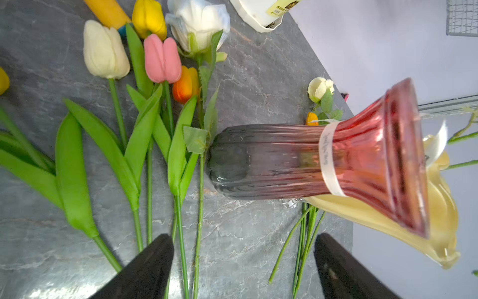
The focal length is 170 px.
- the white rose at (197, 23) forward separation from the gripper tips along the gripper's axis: 16.9 centimetres.
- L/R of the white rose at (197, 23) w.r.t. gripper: Left.
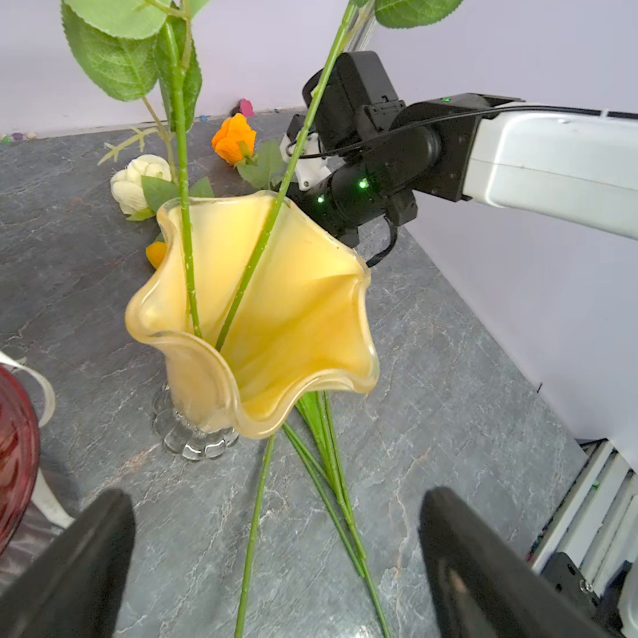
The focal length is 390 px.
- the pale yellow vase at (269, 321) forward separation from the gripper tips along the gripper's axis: 18.3 centimetres.
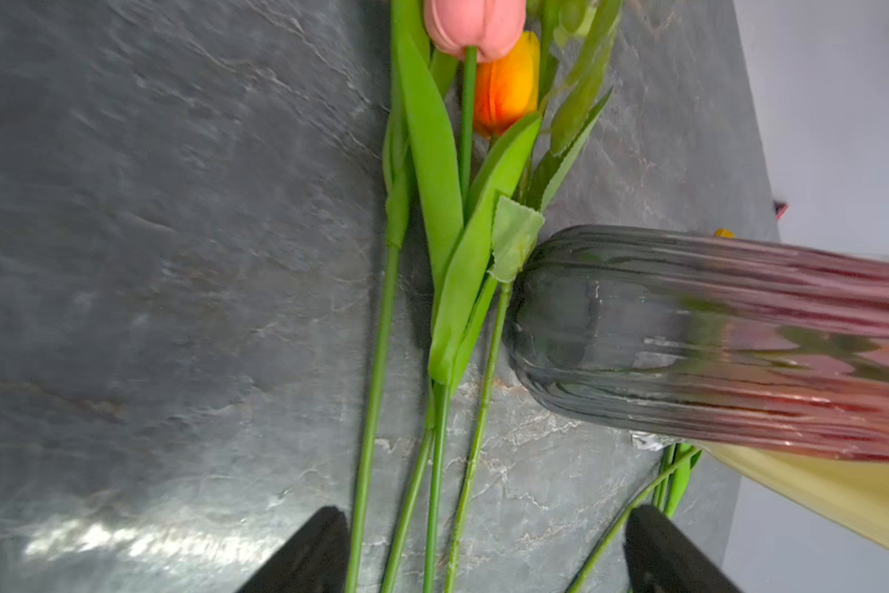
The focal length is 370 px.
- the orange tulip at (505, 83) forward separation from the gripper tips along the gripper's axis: 11.2 centimetres.
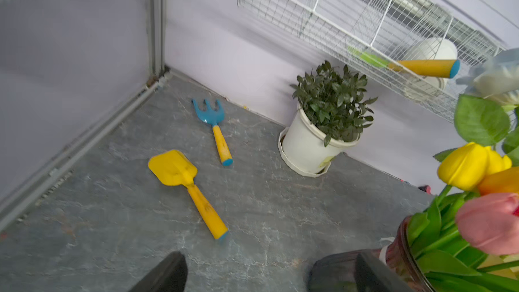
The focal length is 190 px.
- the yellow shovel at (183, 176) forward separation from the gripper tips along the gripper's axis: 23.8 centimetres.
